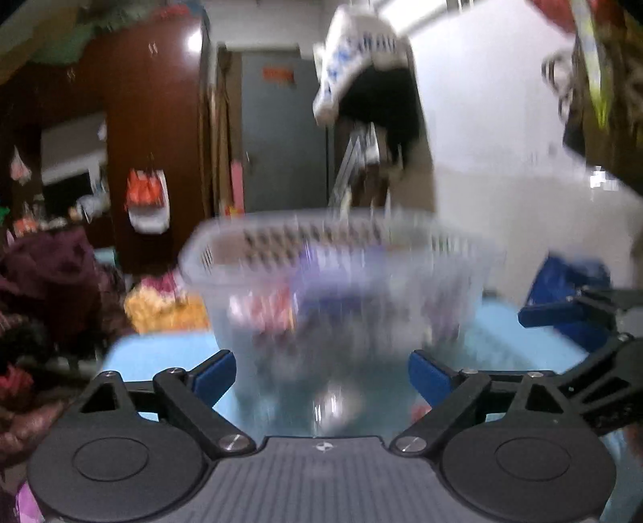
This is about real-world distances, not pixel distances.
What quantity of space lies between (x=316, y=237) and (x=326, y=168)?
2.412m

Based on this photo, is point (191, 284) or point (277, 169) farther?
point (277, 169)

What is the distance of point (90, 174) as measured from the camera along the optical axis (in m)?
2.005

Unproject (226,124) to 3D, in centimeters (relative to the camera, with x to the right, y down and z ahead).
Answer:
(-82.3, -139.1, 224.0)

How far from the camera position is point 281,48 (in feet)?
7.010

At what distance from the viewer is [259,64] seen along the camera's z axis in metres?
2.032

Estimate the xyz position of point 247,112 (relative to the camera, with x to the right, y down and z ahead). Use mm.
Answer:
(-628, -1458, 2172)

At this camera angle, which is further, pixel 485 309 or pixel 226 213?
pixel 226 213

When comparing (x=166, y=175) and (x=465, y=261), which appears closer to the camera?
(x=465, y=261)

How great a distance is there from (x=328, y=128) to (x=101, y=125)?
2.145m

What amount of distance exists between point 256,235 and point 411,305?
20.1 centimetres

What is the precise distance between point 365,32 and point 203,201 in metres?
1.638

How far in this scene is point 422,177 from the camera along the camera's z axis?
122.2cm

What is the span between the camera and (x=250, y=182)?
2412 mm

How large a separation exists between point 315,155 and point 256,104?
70.5 cm

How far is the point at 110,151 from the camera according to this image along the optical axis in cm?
169.6

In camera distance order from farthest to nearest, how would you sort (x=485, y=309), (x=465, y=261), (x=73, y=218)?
(x=73, y=218), (x=485, y=309), (x=465, y=261)

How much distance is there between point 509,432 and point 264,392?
213 mm

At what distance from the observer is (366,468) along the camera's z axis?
0.173ft

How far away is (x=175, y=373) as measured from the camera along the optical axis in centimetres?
9.4

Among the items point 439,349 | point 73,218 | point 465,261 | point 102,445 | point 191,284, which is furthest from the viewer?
point 73,218

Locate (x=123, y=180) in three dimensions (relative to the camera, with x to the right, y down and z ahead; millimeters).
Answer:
(-1512, -799, 1812)

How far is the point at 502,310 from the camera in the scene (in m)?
0.405
